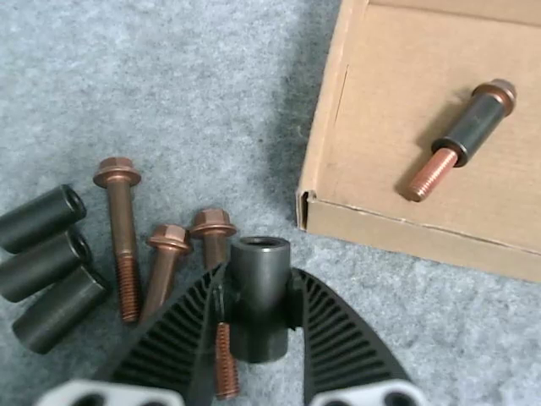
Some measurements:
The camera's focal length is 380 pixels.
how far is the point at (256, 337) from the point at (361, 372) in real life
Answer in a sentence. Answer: I'd say 4.4 centimetres.
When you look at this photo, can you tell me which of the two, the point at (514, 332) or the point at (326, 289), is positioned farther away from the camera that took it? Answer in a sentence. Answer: The farther one is the point at (514, 332).
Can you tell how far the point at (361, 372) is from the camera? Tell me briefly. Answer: Around 8.0 centimetres.
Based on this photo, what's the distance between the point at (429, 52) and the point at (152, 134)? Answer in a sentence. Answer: I get 15.4 centimetres.
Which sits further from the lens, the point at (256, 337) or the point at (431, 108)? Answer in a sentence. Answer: It would be the point at (431, 108).
